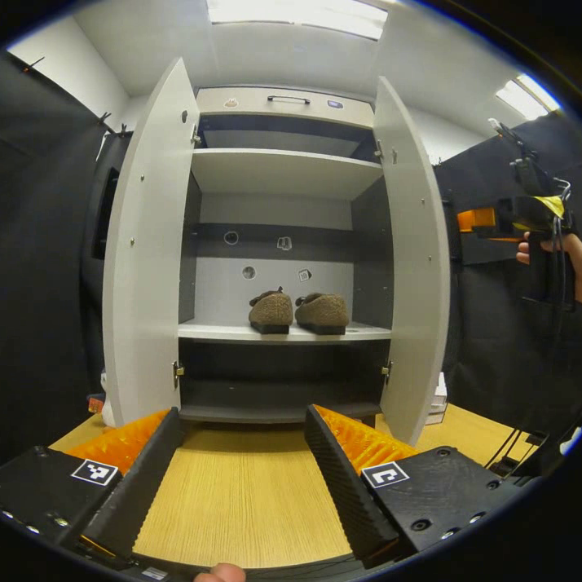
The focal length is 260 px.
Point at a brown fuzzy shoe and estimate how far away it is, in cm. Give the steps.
Location: (271, 316)
Edges: (249, 311), (291, 309)
Size in pixels = √((291 − 249)² + (311 − 309)²) = 42 px
Real size ≈ 8.1 cm
Depth = focal length × real size / size in pixels = 260 × 8.1 / 42 = 50.1 cm
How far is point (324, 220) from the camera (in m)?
0.769
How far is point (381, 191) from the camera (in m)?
0.539
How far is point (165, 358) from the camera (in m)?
0.441
